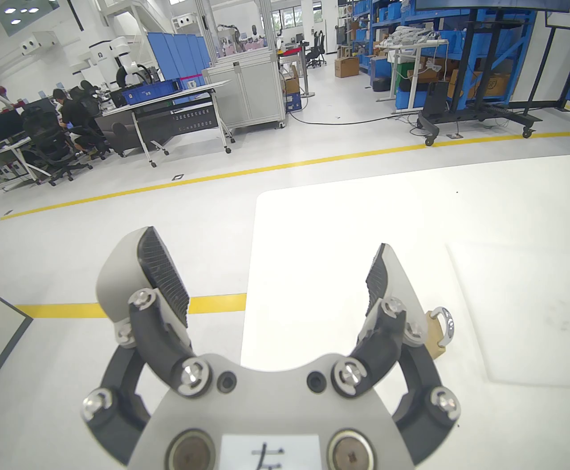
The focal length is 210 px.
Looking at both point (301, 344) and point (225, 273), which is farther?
point (225, 273)

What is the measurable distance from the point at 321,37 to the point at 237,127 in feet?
15.380

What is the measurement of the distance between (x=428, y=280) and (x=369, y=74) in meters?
5.789

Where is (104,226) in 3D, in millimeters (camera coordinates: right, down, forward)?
(-1635, -88, 1957)

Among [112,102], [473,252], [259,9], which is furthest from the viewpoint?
[112,102]

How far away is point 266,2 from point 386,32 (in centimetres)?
248.7

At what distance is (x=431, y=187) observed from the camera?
43.0 centimetres

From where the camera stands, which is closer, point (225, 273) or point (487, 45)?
point (225, 273)

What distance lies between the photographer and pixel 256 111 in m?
2.827

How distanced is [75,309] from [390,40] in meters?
4.188

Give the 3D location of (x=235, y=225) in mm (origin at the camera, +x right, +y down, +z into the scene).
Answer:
(-309, -74, 1606)

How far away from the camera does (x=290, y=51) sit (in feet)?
12.355

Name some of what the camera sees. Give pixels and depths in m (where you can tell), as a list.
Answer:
- mat (512, 311)
- padlock (439, 330): 0.220 m

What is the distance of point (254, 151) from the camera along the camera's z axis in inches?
99.60

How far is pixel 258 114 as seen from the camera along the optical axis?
2.851m

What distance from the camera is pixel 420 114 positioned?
2058 millimetres

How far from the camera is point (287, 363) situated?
257 millimetres

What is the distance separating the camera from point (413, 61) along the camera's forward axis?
8.588 ft
